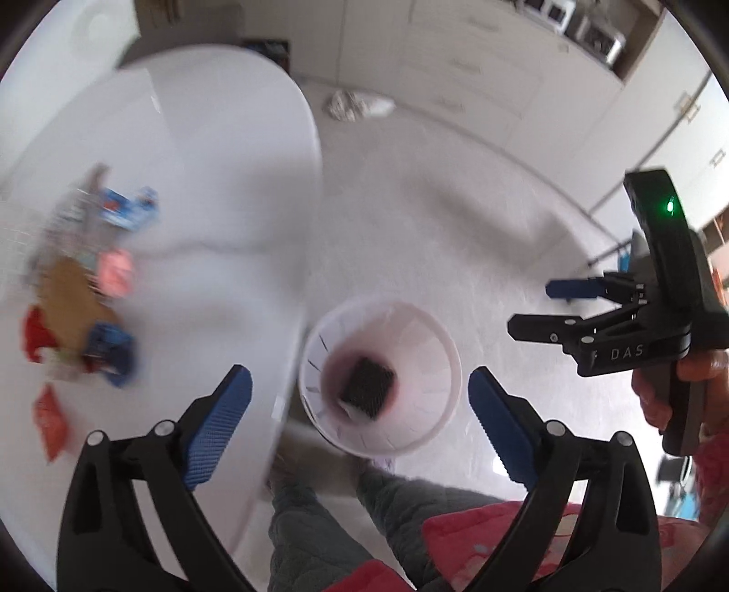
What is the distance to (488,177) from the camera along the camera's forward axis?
1.368m

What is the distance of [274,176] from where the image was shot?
23.0cm

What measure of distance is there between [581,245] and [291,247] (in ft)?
6.013

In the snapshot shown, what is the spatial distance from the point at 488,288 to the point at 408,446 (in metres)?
0.856

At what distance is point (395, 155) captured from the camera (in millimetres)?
1314

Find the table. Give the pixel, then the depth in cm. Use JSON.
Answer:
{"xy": [218, 181], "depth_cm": 22.1}

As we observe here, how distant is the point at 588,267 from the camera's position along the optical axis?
4.173 ft

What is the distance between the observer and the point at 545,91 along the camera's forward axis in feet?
3.067

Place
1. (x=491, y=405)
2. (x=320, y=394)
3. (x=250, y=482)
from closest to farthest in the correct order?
(x=491, y=405) < (x=250, y=482) < (x=320, y=394)

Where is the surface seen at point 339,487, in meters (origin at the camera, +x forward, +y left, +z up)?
(0.751, 0.067, -0.612)

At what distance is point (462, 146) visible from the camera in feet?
4.712

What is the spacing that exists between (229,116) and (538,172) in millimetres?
1809

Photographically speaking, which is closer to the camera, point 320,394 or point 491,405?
point 491,405

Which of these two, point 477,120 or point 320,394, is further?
point 477,120

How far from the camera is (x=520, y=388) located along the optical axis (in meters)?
0.956

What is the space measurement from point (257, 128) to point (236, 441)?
298 mm

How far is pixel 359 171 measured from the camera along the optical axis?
123.6cm

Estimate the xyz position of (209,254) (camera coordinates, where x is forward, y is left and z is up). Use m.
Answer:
(0.194, 0.117, 0.032)
